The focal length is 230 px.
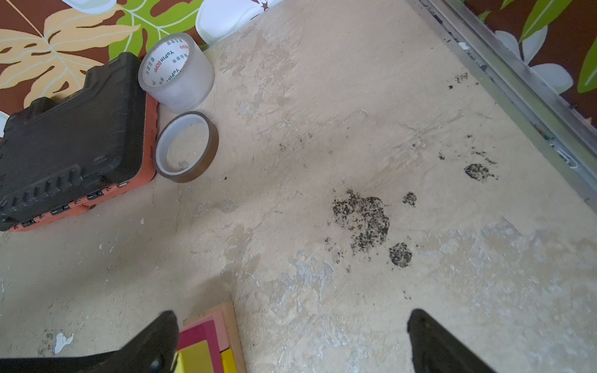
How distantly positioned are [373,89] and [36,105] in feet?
1.658

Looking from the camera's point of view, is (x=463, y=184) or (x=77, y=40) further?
(x=77, y=40)

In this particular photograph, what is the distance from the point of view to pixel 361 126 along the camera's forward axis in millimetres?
254

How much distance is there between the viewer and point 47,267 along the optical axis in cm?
31.9

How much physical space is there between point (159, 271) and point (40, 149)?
0.818 ft

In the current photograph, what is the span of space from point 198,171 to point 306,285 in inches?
7.26

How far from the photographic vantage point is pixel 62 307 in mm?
288

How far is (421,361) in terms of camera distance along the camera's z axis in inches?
3.28

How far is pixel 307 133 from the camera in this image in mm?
270

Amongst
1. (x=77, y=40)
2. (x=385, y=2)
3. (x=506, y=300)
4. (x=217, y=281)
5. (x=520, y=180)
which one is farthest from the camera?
(x=77, y=40)

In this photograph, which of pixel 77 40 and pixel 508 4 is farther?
pixel 77 40

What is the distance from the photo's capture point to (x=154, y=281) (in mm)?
262

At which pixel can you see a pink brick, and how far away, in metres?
[219,326], 0.201 metres

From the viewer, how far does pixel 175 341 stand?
91 millimetres

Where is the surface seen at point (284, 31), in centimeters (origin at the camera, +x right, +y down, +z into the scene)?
(-2.1, -20.9, 33.7)

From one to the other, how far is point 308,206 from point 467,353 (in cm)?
17.9

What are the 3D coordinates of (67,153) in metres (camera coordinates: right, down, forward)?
(-0.300, -0.040, 0.291)

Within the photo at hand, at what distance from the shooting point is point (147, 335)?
0.252ft
